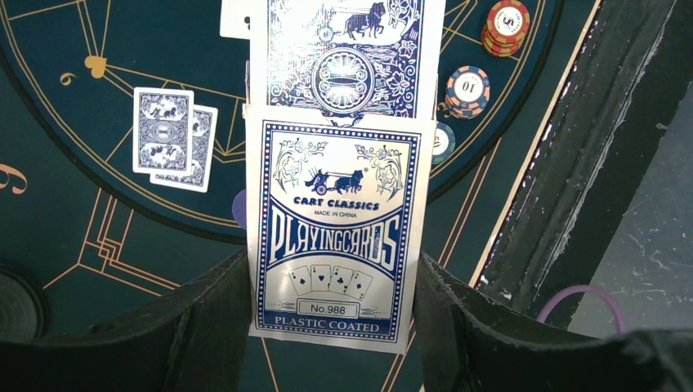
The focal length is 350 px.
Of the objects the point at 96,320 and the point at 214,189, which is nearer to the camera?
the point at 214,189

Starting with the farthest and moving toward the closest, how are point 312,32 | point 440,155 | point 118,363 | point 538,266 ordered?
point 538,266 → point 440,155 → point 312,32 → point 118,363

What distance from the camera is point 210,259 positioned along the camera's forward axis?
0.381 meters

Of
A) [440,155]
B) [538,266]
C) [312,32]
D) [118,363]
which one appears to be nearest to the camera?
[118,363]

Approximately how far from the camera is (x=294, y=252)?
12.6 cm

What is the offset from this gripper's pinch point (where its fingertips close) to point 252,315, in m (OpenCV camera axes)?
(-0.029, 0.018, -0.020)

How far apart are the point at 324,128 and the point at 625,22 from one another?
0.393 meters

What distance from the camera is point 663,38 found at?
1.132 feet

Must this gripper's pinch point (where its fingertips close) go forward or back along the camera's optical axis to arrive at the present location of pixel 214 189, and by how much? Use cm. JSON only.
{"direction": "forward", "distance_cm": 22.0}

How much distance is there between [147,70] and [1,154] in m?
0.187

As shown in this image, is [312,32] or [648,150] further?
[648,150]

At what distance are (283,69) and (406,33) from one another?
1.67 inches

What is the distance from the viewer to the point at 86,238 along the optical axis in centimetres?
38.1

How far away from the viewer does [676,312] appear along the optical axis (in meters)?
0.375

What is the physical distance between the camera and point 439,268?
120mm

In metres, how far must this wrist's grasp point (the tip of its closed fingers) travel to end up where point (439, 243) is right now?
0.251

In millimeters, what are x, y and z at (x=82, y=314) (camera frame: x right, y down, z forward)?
(-305, 130, 392)

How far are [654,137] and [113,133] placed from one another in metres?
0.560

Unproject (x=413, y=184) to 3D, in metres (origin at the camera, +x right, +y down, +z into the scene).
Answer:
(0.022, -0.005, 0.123)

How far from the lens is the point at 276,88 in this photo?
117 mm

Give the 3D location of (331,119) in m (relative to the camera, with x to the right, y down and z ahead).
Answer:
(-0.007, -0.027, 0.119)

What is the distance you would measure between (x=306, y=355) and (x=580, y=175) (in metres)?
0.387

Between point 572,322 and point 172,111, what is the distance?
48.3cm

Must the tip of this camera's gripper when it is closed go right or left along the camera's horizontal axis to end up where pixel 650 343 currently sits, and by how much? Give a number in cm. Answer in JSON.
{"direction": "right", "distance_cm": 3.9}

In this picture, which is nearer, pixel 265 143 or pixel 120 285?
pixel 265 143

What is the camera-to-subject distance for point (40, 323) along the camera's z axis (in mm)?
383

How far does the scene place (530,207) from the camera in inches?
14.56
